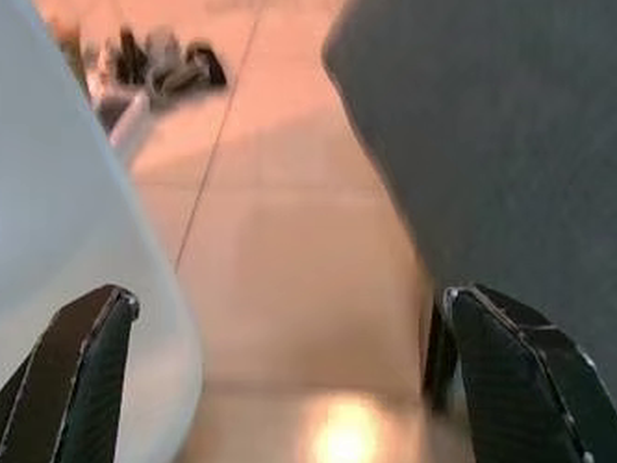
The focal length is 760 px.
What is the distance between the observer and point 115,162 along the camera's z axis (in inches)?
28.22

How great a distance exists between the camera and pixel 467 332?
11.0 cm

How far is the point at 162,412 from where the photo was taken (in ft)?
1.92

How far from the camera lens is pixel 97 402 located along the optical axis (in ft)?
0.28

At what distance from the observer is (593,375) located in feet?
0.27

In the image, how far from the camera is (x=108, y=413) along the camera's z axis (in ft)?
0.30

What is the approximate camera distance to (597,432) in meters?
0.08

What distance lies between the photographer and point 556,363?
0.09m
